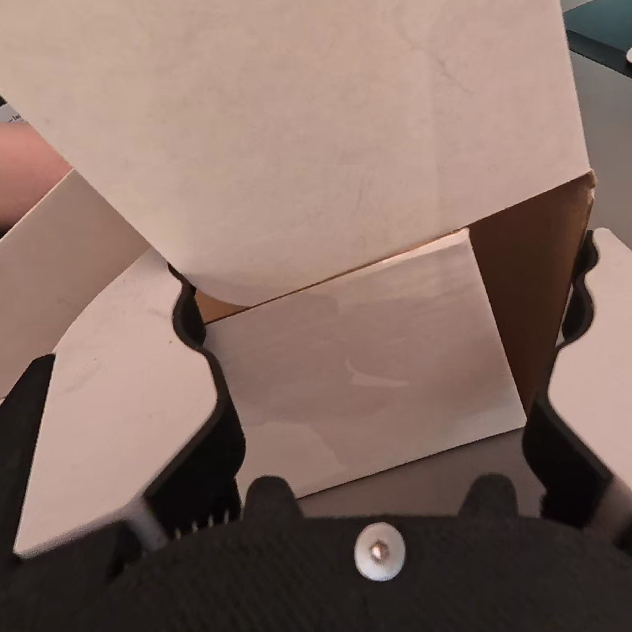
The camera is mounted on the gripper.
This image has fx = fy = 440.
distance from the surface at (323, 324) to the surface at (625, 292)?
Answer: 74 millimeters
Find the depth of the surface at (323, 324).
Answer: 122 millimeters
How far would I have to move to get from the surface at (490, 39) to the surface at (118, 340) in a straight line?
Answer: 92 millimeters
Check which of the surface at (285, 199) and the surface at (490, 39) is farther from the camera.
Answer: the surface at (285, 199)
